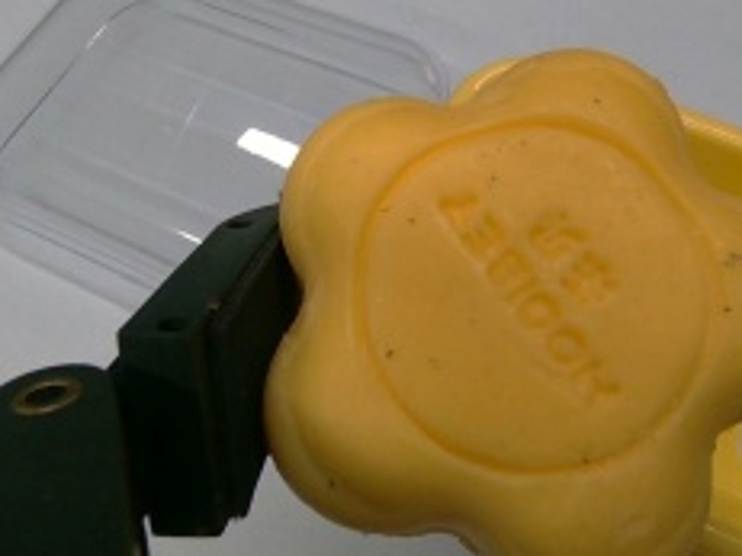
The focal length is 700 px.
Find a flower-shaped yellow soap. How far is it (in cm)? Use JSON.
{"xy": [554, 322], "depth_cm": 6.7}
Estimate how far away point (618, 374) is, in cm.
6.6
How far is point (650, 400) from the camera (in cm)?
6.6
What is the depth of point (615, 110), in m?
0.074
